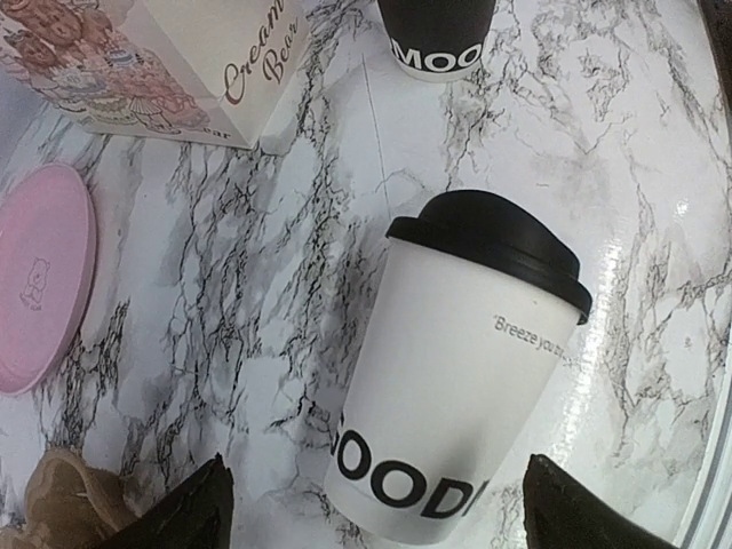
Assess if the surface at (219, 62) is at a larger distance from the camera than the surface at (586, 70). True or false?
False.
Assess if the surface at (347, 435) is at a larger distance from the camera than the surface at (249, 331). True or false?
False.
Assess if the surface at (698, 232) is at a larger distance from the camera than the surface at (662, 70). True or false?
False.
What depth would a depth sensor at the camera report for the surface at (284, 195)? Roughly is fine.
23 cm.
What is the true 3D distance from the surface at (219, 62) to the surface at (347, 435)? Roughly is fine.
20 cm.
